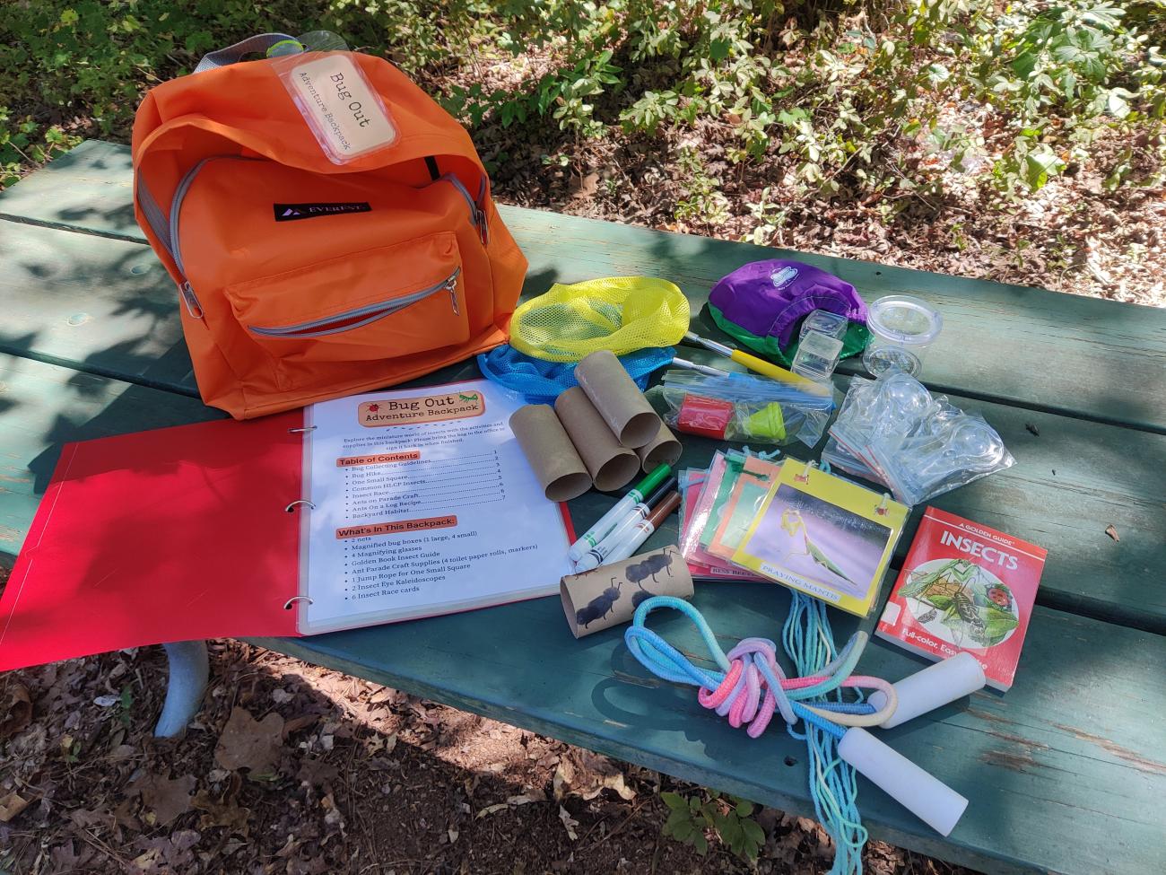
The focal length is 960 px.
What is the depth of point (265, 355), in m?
0.878
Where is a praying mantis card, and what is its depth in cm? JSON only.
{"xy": [823, 537], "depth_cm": 75.2}
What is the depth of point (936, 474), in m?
0.801
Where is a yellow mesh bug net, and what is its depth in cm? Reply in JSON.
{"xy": [599, 319], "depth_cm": 93.4}
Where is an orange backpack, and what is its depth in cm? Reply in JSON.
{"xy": [318, 237], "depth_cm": 82.4}
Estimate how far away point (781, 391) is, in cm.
86.1
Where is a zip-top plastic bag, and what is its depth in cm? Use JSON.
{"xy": [913, 439], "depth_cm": 82.2}
